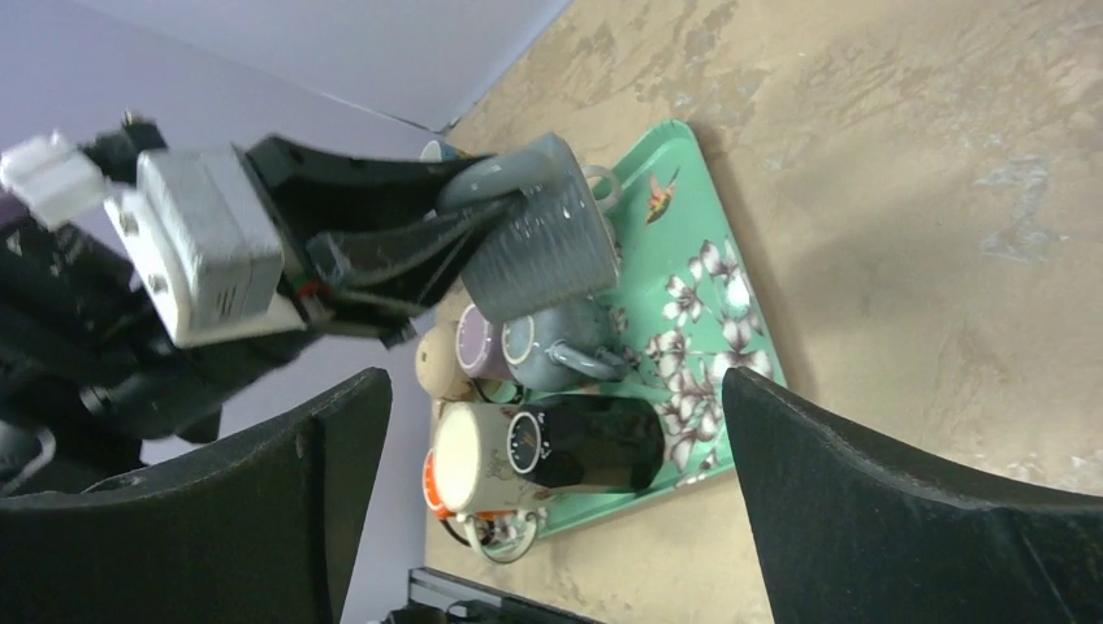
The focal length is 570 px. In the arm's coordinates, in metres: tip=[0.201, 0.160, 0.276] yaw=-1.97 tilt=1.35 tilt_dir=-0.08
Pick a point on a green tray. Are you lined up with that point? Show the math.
Green tray: pixel (683, 304)
Spot straight below the gripper: (970, 433)
Gap right in the image ≈ -0.188 m
Gap up in the image ≈ 0.121 m
Image right, in the arm's axes = (cos(yaw), sin(yaw)) = (cos(-1.97), sin(-1.97)) = (-0.389, -0.921)
Image up, in the arm's axes = (-sin(yaw), cos(yaw)) = (0.921, -0.389)
Move = gap right * image right + gap up * image up = -0.188 * (-0.389, -0.921) + 0.121 * (0.921, -0.389) = (0.185, 0.126) m
Target = tip + move = (0.201, 0.160) + (0.185, 0.126) = (0.386, 0.286) m
Length of the move = sqrt(0.185^2 + 0.126^2) = 0.224 m
Lined up (within 0.02 m)? 0.224 >= 0.02, so no
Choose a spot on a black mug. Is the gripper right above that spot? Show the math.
Black mug: pixel (587, 445)
Spot straight below the gripper: (970, 433)
Gap right in the image ≈ -0.223 m
Gap up in the image ≈ 0.005 m (as if seen from straight overhead; perspective puts the point's pixel below the landing spot)
Image right, in the arm's axes = (cos(yaw), sin(yaw)) = (cos(-1.97), sin(-1.97)) = (-0.389, -0.921)
Image up, in the arm's axes = (-sin(yaw), cos(yaw)) = (0.921, -0.389)
Move = gap right * image right + gap up * image up = -0.223 * (-0.389, -0.921) + 0.005 * (0.921, -0.389) = (0.091, 0.203) m
Target = tip + move = (0.201, 0.160) + (0.091, 0.203) = (0.292, 0.363) m
Length of the move = sqrt(0.091^2 + 0.203^2) = 0.222 m
Lined up (within 0.02 m)? 0.222 >= 0.02, so no
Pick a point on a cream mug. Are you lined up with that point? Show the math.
Cream mug: pixel (480, 486)
Spot straight below the gripper: (970, 433)
Gap right in the image ≈ -0.344 m
Gap up in the image ≈ -0.026 m
Image right, in the arm's axes = (cos(yaw), sin(yaw)) = (cos(-1.97), sin(-1.97)) = (-0.389, -0.921)
Image up, in the arm's axes = (-sin(yaw), cos(yaw)) = (0.921, -0.389)
Move = gap right * image right + gap up * image up = -0.344 * (-0.389, -0.921) + (-0.026) * (0.921, -0.389) = (0.110, 0.327) m
Target = tip + move = (0.201, 0.160) + (0.110, 0.327) = (0.311, 0.487) m
Length of the move = sqrt(0.110^2 + 0.327^2) = 0.345 m
Lined up (within 0.02 m)? 0.345 >= 0.02, so no
